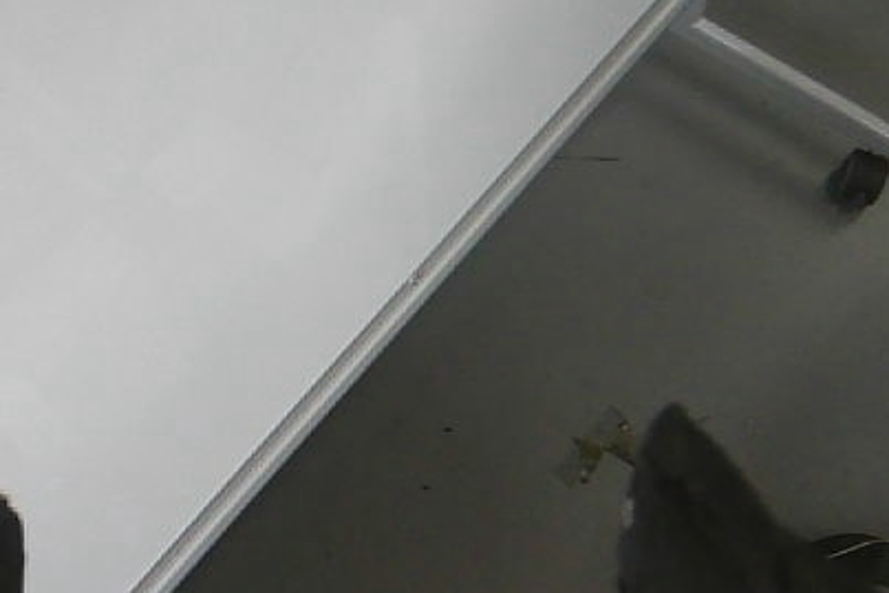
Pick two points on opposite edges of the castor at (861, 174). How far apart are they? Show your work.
True size ≈ 7.3 cm
Opposite edges: (838, 207), (878, 152)
Size in pixels = √((878 - 838)² + (207 - 152)²) = 68 px
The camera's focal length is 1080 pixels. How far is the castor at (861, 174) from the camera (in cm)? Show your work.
Distance from the camera = focal length · true size / size in pixels = 1080 · 7.3 / 68 = 115.9 cm
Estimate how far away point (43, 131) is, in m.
0.379
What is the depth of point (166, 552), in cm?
47.6
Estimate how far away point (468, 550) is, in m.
1.129
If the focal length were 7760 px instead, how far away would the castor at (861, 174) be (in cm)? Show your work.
Distance from the camera = focal length · true size / size in pixels = 7760 · 7.3 / 68 = 833.1 cm
